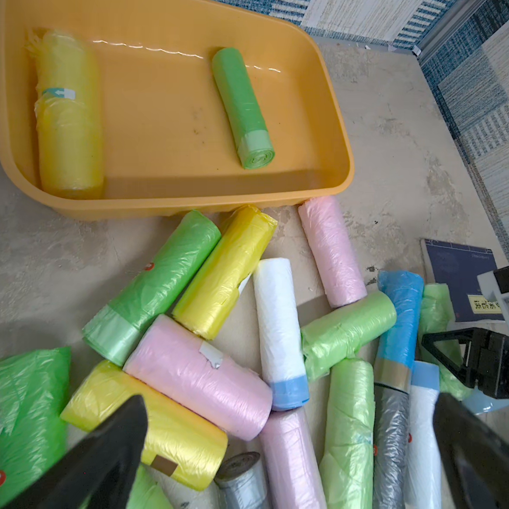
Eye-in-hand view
If a crop box centered on the green roll at (x=243, y=108) were slid until it was centered on the yellow roll at (x=67, y=116), would it slide right or left? Answer in JSON.
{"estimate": "left"}
To move the yellow roll at (x=67, y=116) away from the middle of the image, do I slide it left or right? Answer in JSON.
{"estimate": "left"}
